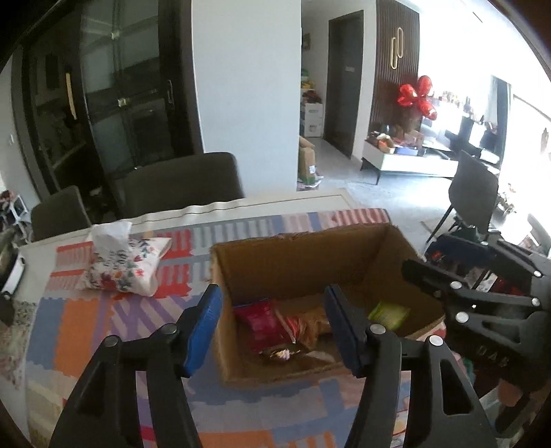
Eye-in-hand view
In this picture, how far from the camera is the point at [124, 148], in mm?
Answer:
1090 mm
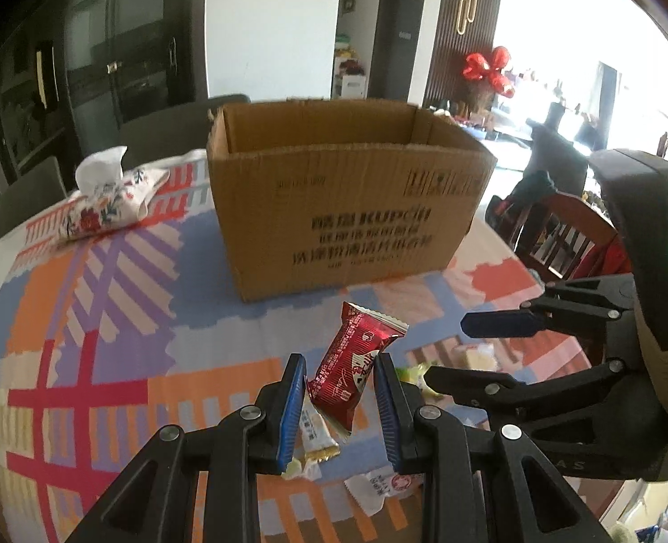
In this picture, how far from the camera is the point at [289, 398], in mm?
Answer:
86 mm
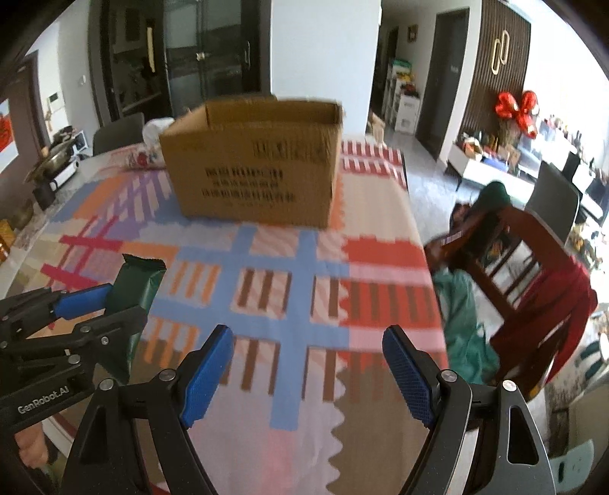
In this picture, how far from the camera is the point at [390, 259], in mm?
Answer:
299 mm
